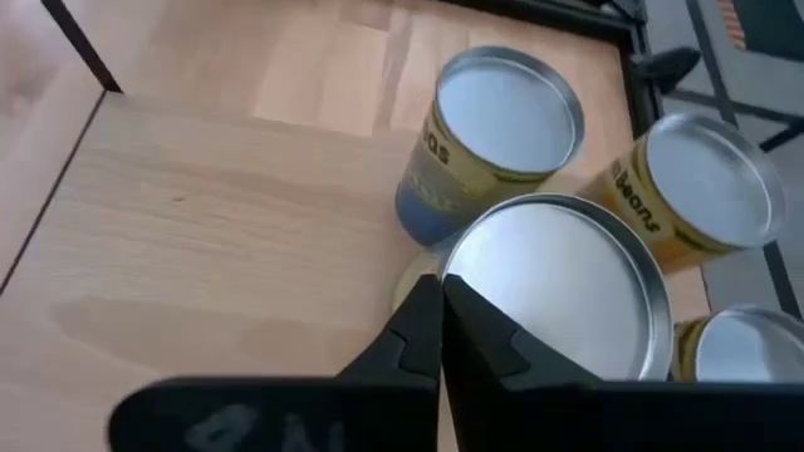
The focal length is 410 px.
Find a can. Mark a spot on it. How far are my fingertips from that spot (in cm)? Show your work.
Where the fingertips would meet: at (441, 295), depth ≈ 10.9 cm
Can: at (691, 187), depth ≈ 17.5 cm
Forward = object depth − fingertip depth = 17.5 − 10.9 = 6.6 cm
Right of the fingertips ≈ 11.5 cm
Down from the fingertips ≈ -3.5 cm
Total distance = √(forward² + right² + down²) = √(6.6² + 11.5² + (-3.5)²) = 13.7 cm
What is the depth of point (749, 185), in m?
0.184
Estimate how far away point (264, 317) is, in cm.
21.5
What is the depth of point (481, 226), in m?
0.126
